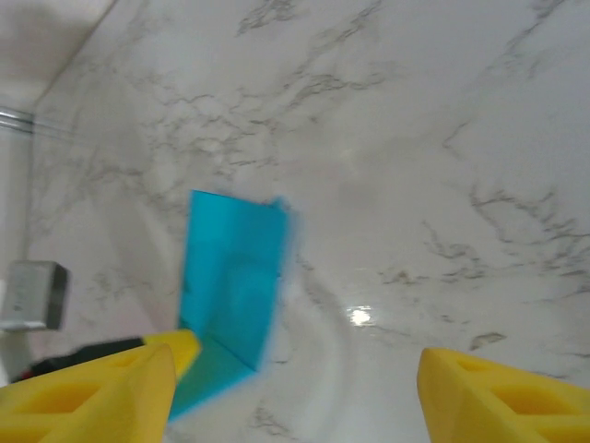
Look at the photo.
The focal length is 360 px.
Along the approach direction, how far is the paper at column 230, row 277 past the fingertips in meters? 0.15 m.
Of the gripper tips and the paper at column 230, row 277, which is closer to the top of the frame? The paper at column 230, row 277.
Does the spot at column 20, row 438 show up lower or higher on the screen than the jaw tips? Lower.
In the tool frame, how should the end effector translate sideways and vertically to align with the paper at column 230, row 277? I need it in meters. Left 0.05 m, then down 0.07 m.
